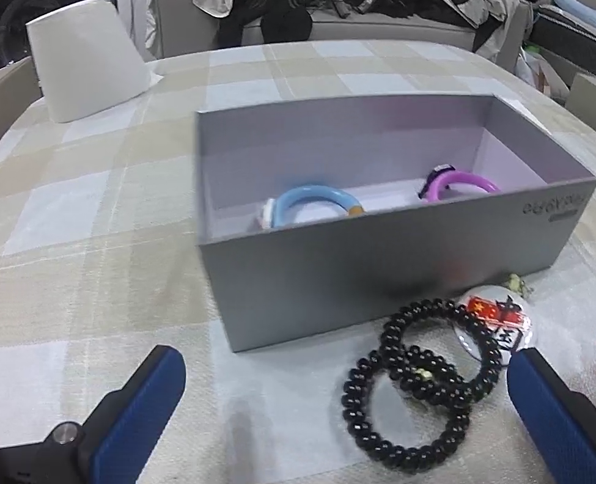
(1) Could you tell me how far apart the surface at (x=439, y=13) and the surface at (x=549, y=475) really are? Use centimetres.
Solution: about 144.7 cm
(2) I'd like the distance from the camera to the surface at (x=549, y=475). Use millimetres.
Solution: about 101 mm
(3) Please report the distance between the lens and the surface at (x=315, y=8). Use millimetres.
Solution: about 1112 mm
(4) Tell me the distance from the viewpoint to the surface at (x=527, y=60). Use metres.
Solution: about 1.278 m
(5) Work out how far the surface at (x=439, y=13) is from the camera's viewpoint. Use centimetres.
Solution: about 112.7 cm
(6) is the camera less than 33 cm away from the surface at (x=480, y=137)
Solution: yep
